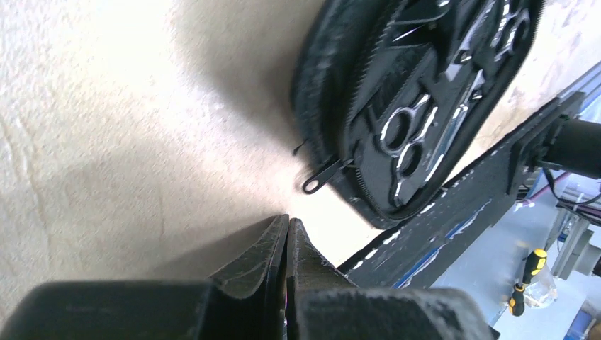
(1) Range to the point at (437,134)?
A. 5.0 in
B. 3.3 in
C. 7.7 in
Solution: C
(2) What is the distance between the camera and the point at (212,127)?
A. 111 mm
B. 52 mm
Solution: A
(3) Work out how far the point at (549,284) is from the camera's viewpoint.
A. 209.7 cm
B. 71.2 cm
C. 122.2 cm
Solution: B
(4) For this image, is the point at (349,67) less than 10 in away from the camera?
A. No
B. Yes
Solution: B
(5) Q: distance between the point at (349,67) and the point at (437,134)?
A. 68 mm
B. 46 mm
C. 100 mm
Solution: C
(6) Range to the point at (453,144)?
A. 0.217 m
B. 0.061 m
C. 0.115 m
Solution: A
